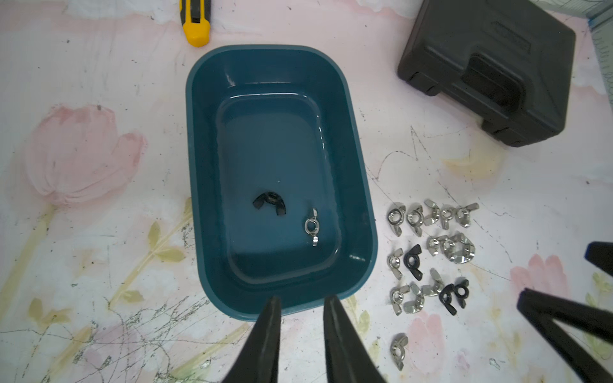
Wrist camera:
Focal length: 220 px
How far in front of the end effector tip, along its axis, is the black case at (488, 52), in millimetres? Around 270 millimetres forward.
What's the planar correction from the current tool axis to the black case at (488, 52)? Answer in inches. The alignment correction needed for the black case at (488, 52) in the tool frame is 9.8 inches right and 4.3 inches up.
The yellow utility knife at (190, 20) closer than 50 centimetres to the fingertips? yes
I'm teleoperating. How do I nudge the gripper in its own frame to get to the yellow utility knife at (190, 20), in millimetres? It's 140 millimetres left, 141 millimetres up and 265 millimetres forward.
